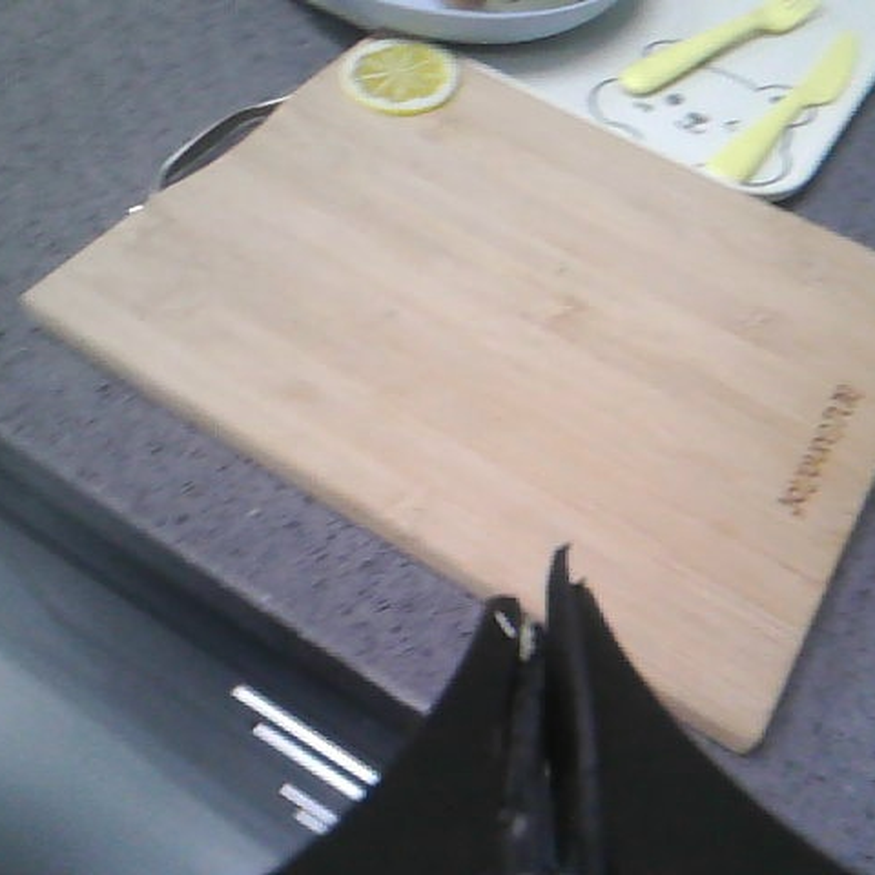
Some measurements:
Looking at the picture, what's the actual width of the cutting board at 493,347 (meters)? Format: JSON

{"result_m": 0.325}

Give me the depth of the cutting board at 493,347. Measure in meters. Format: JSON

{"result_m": 0.370}

